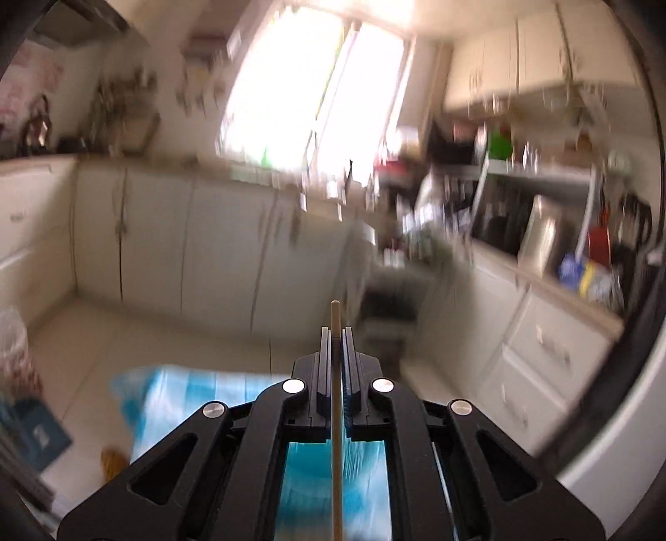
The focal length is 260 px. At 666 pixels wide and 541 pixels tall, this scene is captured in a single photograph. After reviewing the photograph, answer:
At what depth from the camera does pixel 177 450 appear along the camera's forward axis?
4.7cm

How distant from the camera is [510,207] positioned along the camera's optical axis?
3.480ft

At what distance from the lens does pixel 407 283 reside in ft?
4.217

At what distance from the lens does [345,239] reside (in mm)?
1167

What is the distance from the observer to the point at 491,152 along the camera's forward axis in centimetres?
106.8

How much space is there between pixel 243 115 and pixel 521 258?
1.732 metres

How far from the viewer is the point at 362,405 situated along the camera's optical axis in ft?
0.261

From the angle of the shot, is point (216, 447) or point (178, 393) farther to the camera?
point (178, 393)

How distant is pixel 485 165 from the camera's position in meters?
1.062

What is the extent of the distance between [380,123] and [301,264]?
1.194 m

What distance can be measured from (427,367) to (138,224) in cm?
142.6

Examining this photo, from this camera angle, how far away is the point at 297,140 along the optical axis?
59.25 inches

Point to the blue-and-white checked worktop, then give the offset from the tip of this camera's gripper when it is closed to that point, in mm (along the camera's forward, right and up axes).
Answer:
(175, 395), offset (214, -270, -182)

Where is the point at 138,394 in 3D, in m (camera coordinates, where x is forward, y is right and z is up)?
(0.364, -0.392, -0.252)

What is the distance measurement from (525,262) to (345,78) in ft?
5.226

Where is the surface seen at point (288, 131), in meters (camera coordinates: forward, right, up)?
(1.471, -0.278, 0.901)

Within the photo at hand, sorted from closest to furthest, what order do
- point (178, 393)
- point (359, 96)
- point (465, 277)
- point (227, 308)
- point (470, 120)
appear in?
point (178, 393)
point (465, 277)
point (227, 308)
point (470, 120)
point (359, 96)

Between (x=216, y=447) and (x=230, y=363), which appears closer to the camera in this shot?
(x=216, y=447)
